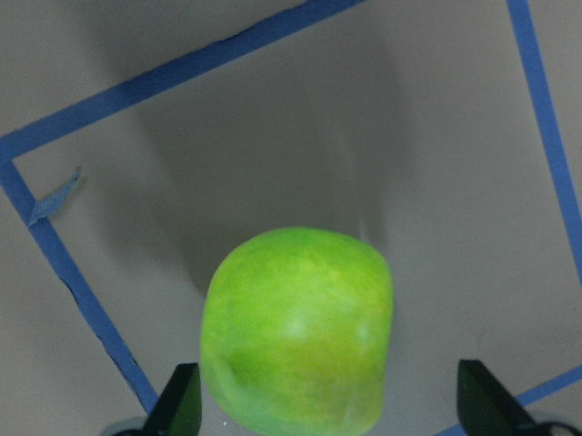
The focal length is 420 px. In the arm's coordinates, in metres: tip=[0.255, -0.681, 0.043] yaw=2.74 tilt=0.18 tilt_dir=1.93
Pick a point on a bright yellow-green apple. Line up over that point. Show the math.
Bright yellow-green apple: at (297, 317)
Going straight down, the gripper lands at: (326, 370)
Error right in the picture ≈ -0.010 m
Error up in the picture ≈ 0.021 m
Picture right, in the arm's axes = (cos(yaw), sin(yaw)) = (cos(2.74), sin(2.74)) = (-0.920, 0.391)
Picture up, in the arm's axes = (-sin(yaw), cos(yaw)) = (-0.391, -0.920)
Move = error right * picture right + error up * picture up = -0.010 * (-0.920, 0.391) + 0.021 * (-0.391, -0.920) = (0.001, -0.023) m
Goal = tip + move = (0.255, -0.681) + (0.001, -0.023) = (0.256, -0.704) m
Distance to move = sqrt(0.001^2 + (-0.023)^2) = 0.023 m
Lined up already (within 0.02 m)? 0.023 >= 0.02, so no
